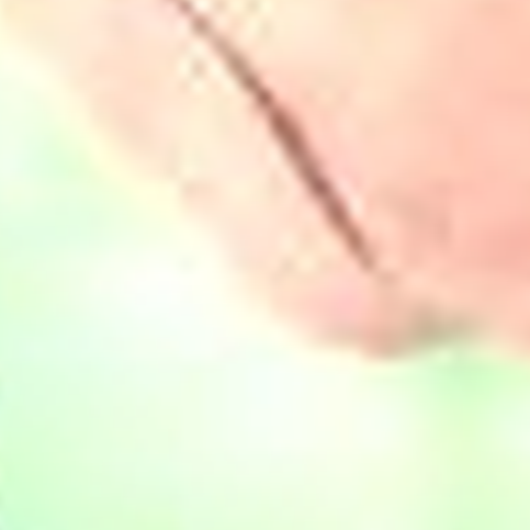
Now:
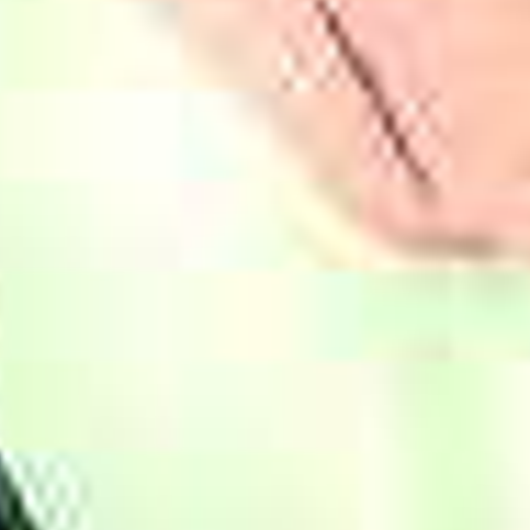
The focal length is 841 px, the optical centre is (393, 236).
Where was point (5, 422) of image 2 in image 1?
out of view
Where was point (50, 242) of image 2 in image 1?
out of view
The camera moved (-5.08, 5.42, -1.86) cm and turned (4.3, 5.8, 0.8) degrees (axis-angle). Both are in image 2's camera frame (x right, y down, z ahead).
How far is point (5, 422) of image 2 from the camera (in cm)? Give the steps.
Match in image 1: out of view, so can't triangulate
Depth ~ 31.0 cm
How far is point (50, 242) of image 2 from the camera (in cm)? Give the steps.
Match in image 1: out of view, so can't triangulate
Depth ~ 27.1 cm
